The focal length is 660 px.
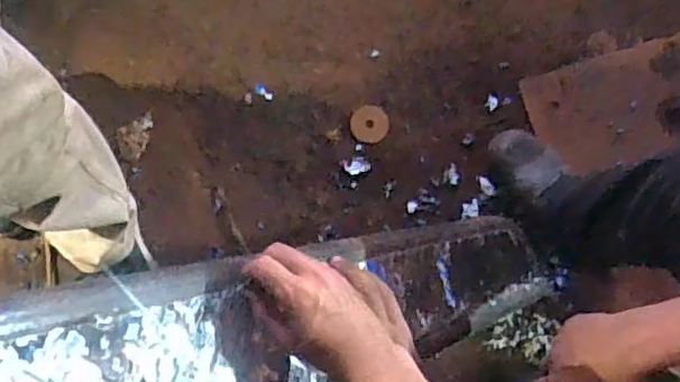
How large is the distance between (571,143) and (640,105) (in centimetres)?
13.5

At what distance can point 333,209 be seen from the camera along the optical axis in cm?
116.6

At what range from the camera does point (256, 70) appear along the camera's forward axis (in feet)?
3.90

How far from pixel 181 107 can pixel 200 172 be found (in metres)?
0.12

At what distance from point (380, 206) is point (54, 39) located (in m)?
0.65

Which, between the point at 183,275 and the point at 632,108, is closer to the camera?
the point at 183,275

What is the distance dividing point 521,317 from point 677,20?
2.082ft

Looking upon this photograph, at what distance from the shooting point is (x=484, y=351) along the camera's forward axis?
1.15m

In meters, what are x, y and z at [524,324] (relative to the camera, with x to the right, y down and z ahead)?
(0.318, 0.229, 1.141)

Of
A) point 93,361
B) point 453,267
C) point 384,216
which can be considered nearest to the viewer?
point 93,361

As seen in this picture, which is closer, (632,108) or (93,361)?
(93,361)

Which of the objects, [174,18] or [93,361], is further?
[174,18]

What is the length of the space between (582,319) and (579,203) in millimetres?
428

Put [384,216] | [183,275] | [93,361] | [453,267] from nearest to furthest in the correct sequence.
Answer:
1. [93,361]
2. [183,275]
3. [453,267]
4. [384,216]

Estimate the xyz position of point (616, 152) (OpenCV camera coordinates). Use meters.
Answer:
(0.502, -0.070, 1.203)

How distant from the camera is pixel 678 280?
986 millimetres

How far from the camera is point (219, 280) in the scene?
51.5cm

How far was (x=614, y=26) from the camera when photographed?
1213 millimetres

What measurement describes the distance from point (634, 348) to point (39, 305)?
1.726 feet

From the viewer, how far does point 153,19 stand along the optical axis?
118.5 cm

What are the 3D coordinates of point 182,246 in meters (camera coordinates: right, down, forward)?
(-0.275, 0.097, 1.156)

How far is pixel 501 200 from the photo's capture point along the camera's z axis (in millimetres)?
1165

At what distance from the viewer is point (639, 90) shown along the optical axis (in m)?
1.19
